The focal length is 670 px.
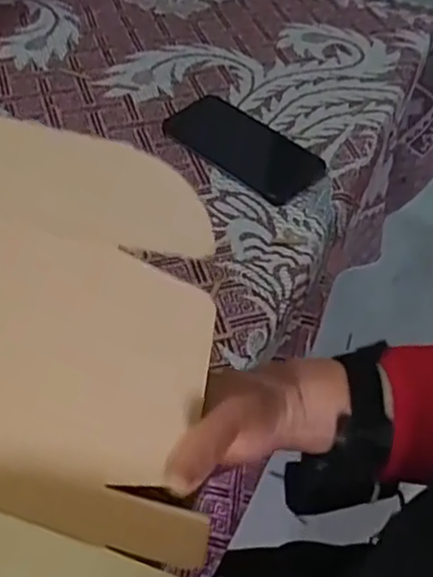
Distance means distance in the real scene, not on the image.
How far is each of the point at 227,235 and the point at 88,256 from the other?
292 mm

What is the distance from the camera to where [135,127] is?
691mm

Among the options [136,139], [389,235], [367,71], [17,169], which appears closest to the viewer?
[17,169]

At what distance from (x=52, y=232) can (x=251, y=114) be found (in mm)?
441

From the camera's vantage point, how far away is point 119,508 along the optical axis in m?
0.390

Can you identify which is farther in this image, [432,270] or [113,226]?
[432,270]

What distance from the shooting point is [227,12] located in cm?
83.5

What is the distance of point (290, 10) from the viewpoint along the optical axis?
0.846 m

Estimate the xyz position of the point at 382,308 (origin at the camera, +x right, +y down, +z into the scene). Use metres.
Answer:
(0.375, 0.044, 1.519)

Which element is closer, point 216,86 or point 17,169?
point 17,169

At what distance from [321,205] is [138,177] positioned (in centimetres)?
36.6

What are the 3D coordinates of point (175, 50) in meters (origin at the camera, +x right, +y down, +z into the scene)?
(-0.048, -0.277, 0.770)

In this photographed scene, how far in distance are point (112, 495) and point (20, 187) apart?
18.4cm

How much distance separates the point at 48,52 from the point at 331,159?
35.4 centimetres

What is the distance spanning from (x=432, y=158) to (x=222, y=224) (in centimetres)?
59.6

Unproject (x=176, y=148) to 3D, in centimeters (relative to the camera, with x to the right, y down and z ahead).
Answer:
(-4.0, -14.0, 66.4)

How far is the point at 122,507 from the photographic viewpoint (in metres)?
0.389

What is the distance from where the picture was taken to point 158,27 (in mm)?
811

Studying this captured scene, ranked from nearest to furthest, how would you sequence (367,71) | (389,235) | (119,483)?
1. (119,483)
2. (367,71)
3. (389,235)

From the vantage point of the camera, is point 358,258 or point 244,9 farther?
point 358,258

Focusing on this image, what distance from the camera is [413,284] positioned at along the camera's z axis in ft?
5.115

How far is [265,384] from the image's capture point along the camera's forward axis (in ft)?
1.263

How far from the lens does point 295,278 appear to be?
57.1cm
